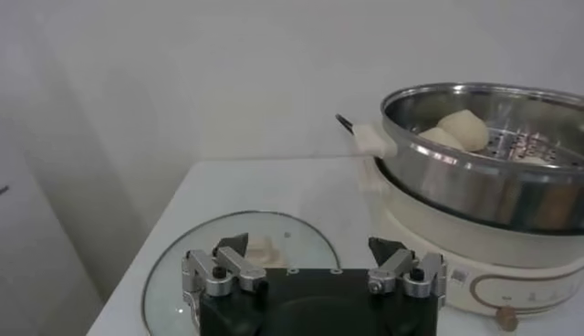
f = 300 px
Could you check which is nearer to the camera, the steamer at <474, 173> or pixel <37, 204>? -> steamer at <474, 173>
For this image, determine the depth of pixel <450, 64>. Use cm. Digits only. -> 63.9
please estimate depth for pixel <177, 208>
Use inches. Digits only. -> 23.2
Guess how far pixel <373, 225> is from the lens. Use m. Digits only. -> 0.523
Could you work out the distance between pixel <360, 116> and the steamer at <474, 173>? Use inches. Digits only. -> 16.5
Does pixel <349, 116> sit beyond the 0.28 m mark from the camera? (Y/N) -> Y
